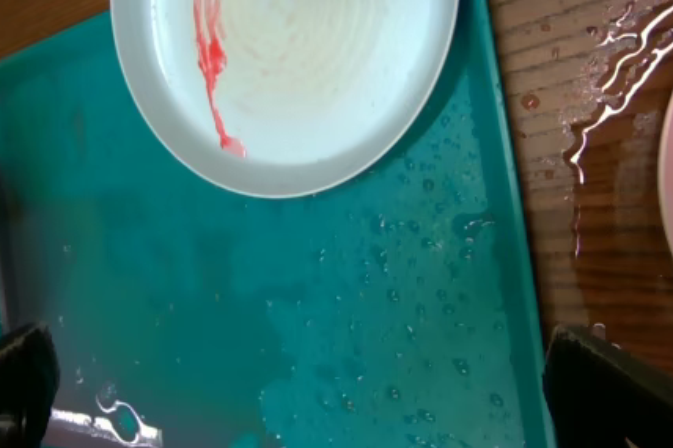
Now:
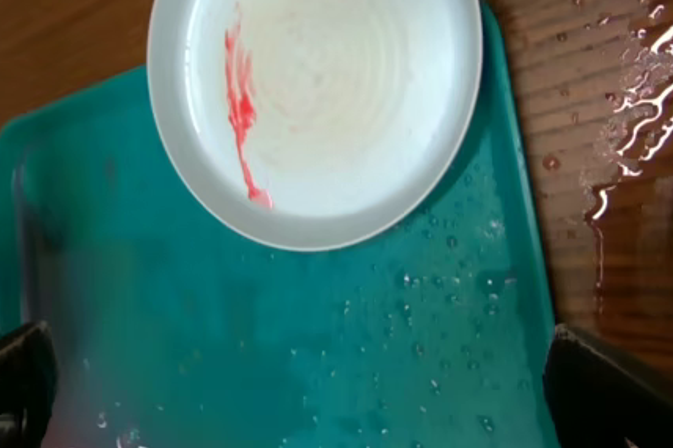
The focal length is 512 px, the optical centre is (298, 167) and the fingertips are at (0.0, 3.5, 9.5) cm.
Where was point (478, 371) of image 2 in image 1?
[454, 315]
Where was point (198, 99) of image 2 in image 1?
[166, 45]
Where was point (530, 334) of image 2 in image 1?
[506, 276]
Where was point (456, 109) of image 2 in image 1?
[433, 47]
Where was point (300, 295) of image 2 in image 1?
[275, 244]
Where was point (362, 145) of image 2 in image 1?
[336, 87]
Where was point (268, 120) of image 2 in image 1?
[239, 64]
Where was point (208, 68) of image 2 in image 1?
[175, 11]
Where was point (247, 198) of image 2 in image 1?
[219, 147]
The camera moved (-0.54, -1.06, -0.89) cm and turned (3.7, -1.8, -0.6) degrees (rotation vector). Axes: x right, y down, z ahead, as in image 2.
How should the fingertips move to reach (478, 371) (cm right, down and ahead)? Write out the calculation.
In image 1: (454, 315)
Lens distortion: small
With the camera's turn undone = (454, 315) rotated by (-3.7, 1.8, 0.6) degrees = (474, 355)
Parallax in y = 355 − 371 = -16 px
Pixels from centre = 355 − 167 = 188 px
Depth = (focal length × move down − pixels from centre × move ahead) / parallax = (512 × (-1.06) − 188 × (-0.89)) / (-16) = (-542.72 − (-167.32)) / (-16) = -375.4 / (-16) = 23.5 cm
Right of the camera = (x − centre x) × depth / focal length = (478 − 298) × 23.5 / 512 = 8.3 cm
Down from the camera = (y − centre y) × depth / focal length = (371 − 167) × 23.5 / 512 = 9.4 cm
Offset = (right, down, depth) − fingertips = (8.3, 9.4, 23.5) − (0.0, 3.5, 9.5) = (8.3, 5.9, 14.0) cm
Would closing now pinch that exact spot? no
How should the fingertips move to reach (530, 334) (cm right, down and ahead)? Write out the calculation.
In image 1: (506, 276)
Lens distortion: small
With the camera's turn undone = (506, 276) rotated by (-3.7, 1.8, 0.6) degrees = (527, 315)
Parallax in y = 315 − 334 = -19 px
Pixels from centre = 315 − 167 = 148 px
Depth = (focal length × move down − pixels from centre × move ahead) / parallax = (512 × (-1.06) − 148 × (-0.89)) / (-19) = (-542.72 − (-131.72)) / (-19) = -411 / (-19) = 21.6 cm
Right of the camera = (x − centre x) × depth / focal length = (530 − 298) × 21.6 / 512 = 9.8 cm
Down from the camera = (y − centre y) × depth / focal length = (334 − 167) × 21.6 / 512 = 7.0 cm
Offset = (right, down, depth) − fingertips = (9.8, 7.0, 21.6) − (0.0, 3.5, 9.5) = (9.8, 3.5, 12.1) cm
Would closing now pinch that exact spot? no
